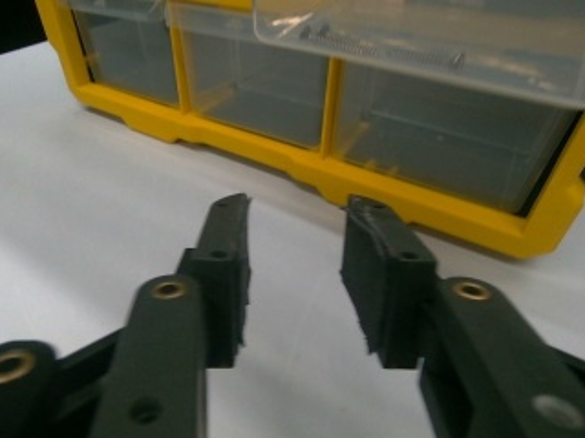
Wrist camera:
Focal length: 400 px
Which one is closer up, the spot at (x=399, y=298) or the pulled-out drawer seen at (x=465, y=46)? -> The spot at (x=399, y=298)
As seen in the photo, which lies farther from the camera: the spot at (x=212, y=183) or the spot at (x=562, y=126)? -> The spot at (x=212, y=183)
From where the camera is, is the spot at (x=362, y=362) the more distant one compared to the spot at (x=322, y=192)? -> No
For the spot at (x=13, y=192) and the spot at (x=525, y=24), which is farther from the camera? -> The spot at (x=13, y=192)
